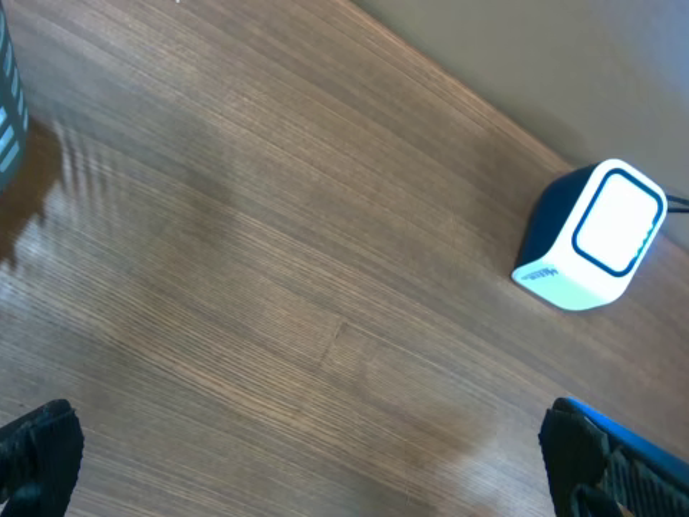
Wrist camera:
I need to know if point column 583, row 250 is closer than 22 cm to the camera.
No.
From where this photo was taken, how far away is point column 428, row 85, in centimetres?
47.3
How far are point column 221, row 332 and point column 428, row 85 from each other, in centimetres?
31.5
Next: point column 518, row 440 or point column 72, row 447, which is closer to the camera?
point column 72, row 447
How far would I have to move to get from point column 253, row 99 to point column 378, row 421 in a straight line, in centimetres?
29.3
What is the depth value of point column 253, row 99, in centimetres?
40.0
